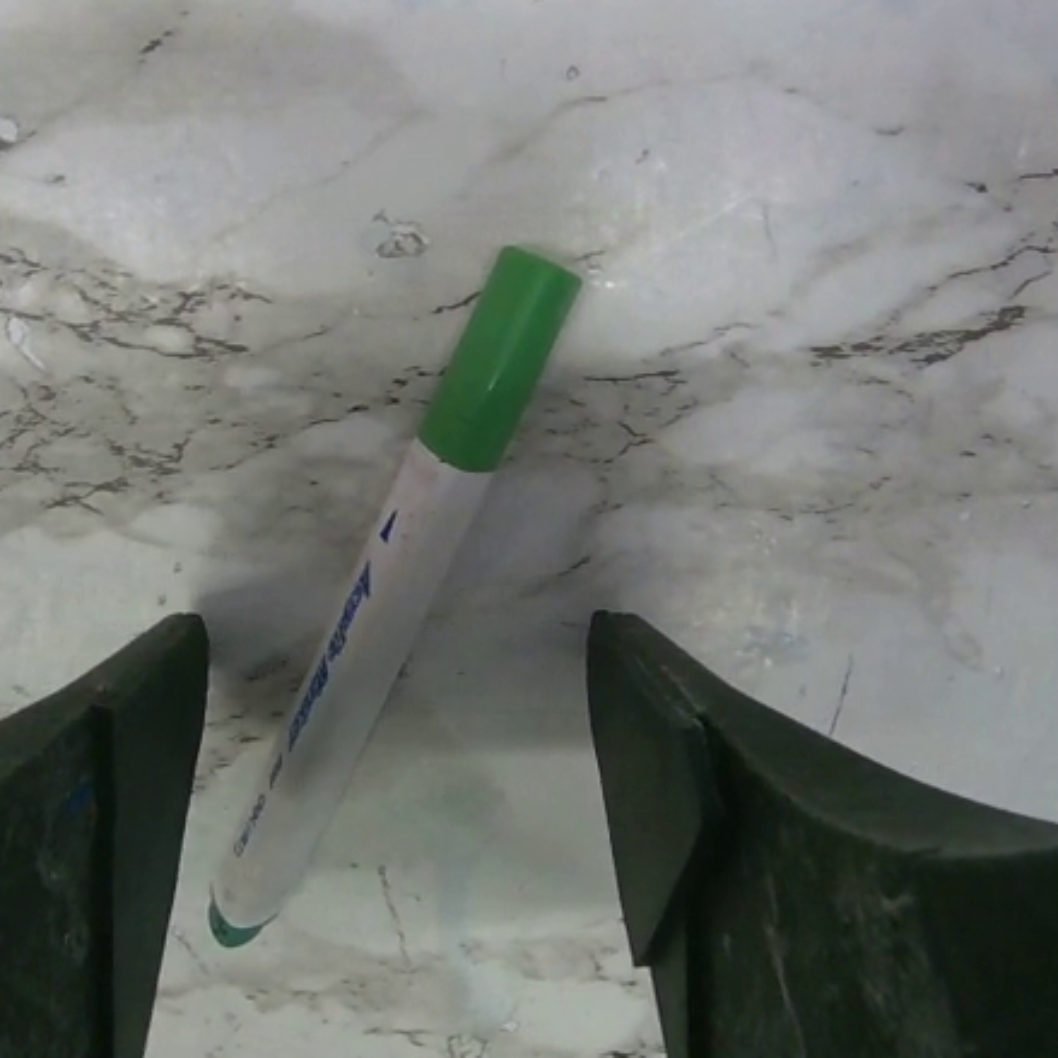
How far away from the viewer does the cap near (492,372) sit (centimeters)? 13.1 cm.
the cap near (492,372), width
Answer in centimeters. 1.2 cm.
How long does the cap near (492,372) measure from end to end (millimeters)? 30 mm.
